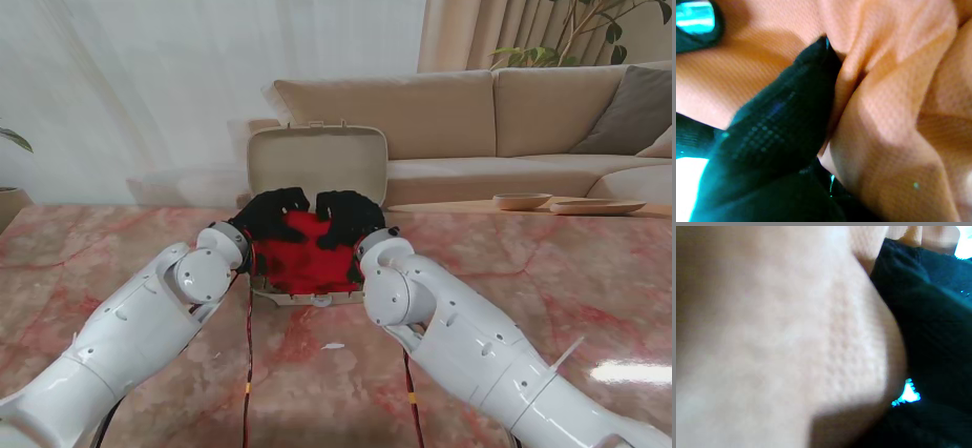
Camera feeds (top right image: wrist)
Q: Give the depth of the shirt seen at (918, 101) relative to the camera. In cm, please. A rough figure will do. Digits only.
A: 5
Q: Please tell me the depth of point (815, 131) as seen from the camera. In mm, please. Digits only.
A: 67
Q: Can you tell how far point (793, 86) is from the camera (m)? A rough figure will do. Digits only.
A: 0.07
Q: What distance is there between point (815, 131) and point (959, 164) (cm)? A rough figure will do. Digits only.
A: 6
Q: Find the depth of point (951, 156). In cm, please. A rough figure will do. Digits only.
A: 6
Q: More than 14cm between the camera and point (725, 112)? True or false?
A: false
